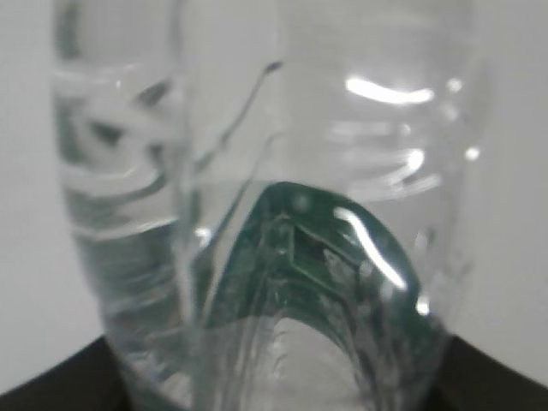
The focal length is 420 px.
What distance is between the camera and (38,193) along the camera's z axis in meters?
0.31

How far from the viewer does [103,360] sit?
0.07 m

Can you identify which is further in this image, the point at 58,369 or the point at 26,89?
the point at 26,89

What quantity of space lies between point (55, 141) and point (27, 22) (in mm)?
82

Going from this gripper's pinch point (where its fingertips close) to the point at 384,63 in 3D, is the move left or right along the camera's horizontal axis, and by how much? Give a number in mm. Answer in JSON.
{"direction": "right", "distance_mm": 91}

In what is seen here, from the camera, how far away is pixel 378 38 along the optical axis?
0.35m

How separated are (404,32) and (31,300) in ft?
1.18

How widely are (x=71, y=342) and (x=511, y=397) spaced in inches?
14.97

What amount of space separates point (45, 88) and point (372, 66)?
251 millimetres

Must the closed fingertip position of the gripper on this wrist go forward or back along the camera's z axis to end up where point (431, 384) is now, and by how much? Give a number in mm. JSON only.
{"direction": "back", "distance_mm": 54}

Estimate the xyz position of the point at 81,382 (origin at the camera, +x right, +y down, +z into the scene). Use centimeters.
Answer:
(-3.0, 3.0, 6.6)

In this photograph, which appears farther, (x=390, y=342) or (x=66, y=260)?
(x=66, y=260)

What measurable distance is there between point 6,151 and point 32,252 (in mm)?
77

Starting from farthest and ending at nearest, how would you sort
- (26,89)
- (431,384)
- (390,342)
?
1. (26,89)
2. (390,342)
3. (431,384)

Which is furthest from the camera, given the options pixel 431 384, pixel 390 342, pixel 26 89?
pixel 26 89

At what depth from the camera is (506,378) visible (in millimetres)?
66

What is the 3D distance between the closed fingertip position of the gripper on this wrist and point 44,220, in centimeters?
26.2

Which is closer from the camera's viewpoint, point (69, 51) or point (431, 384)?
point (431, 384)

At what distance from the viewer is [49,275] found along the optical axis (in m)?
0.33

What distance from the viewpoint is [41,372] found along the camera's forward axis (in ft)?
1.07

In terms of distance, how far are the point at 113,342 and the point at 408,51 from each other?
13.20 inches

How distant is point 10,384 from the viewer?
11.72 inches

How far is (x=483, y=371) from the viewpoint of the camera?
6.9 cm

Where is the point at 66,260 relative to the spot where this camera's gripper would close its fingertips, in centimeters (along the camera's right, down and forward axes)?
(-17.1, 3.2, 22.6)

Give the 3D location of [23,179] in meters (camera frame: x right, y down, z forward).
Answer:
(-0.177, -0.008, 0.296)

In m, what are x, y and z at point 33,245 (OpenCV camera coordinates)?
(-0.177, 0.040, 0.310)

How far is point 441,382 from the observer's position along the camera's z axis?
0.215 feet
